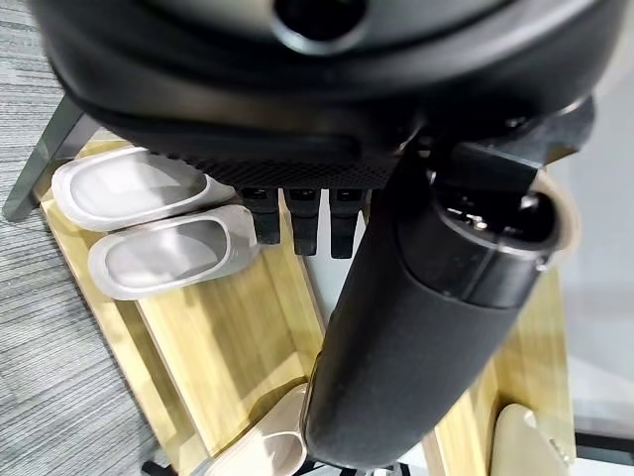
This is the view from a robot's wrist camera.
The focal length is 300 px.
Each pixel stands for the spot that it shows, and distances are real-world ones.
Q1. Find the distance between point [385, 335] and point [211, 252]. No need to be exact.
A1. 0.37 m.

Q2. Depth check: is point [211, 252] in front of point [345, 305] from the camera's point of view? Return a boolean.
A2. False

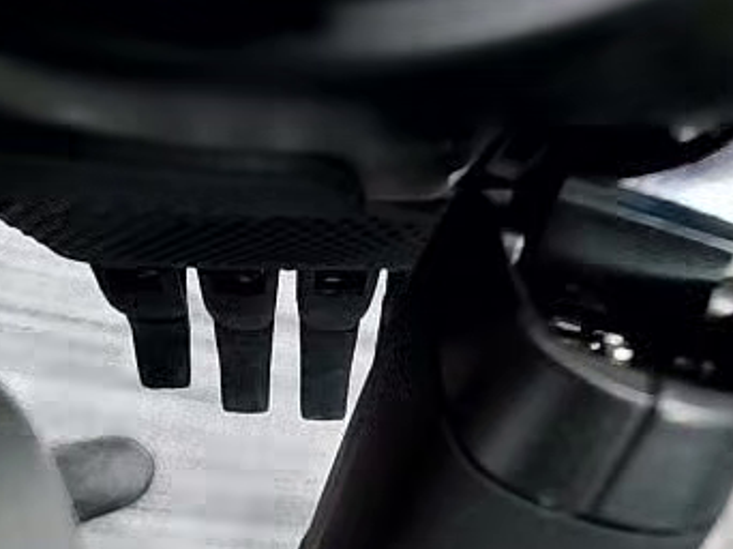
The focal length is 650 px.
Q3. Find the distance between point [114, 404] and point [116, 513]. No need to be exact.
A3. 0.10 m.

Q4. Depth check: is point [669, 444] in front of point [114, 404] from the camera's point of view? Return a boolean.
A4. True

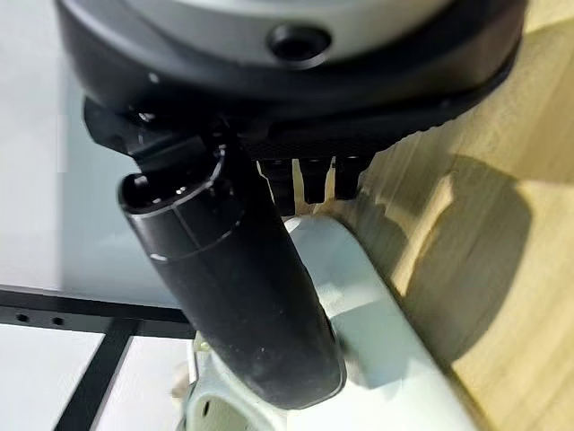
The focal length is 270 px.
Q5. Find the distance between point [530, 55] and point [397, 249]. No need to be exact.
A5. 0.09 m.

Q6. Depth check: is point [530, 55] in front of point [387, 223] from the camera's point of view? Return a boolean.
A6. True

